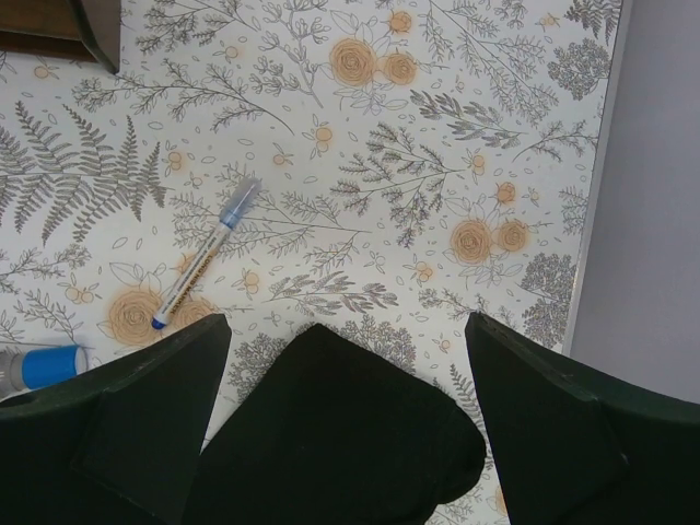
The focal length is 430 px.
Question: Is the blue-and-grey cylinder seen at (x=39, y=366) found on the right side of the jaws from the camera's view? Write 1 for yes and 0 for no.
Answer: 0

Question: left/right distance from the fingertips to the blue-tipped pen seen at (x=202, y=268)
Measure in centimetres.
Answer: 11 to the left

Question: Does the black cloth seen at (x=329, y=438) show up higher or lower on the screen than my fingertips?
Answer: lower

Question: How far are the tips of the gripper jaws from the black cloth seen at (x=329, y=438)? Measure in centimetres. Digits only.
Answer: 22

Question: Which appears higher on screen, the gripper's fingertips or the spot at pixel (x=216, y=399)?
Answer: the gripper's fingertips

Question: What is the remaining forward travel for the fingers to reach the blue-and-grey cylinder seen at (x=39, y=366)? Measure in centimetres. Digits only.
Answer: 5

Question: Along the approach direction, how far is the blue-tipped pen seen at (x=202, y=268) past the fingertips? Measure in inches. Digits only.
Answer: 5

